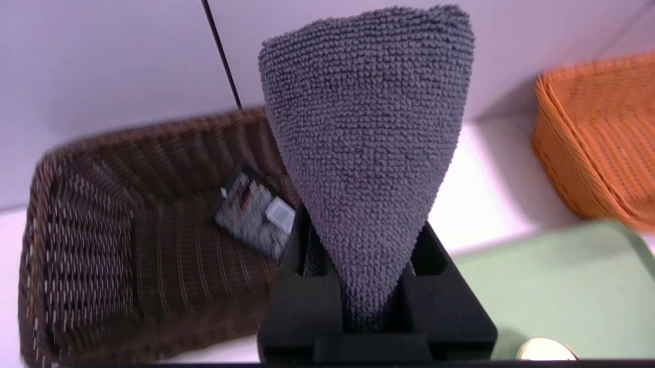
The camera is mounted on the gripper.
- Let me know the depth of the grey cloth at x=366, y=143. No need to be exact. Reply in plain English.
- 3 in.
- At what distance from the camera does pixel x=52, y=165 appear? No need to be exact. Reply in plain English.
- About 11 in.
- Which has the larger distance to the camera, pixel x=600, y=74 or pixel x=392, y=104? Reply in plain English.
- Pixel x=600, y=74 sits farther back.
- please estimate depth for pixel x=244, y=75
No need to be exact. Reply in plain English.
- Looks like 11 in.
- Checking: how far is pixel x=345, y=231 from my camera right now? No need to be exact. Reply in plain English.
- I'd say 3 in.
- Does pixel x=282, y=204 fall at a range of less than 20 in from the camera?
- Yes
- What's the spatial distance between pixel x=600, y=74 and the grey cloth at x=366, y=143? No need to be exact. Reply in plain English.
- Looks like 18 in.
